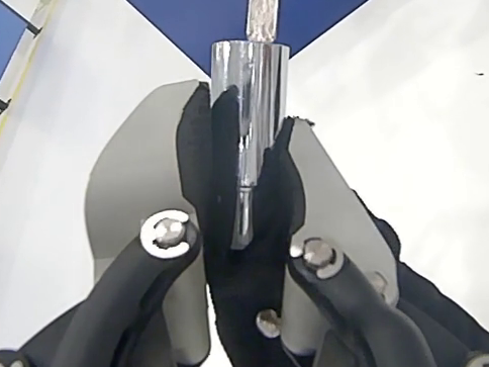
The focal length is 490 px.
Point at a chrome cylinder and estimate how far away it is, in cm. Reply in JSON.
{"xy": [251, 69], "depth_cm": 11.2}
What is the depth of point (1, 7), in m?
5.194
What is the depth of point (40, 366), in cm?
7.3
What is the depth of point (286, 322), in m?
0.092
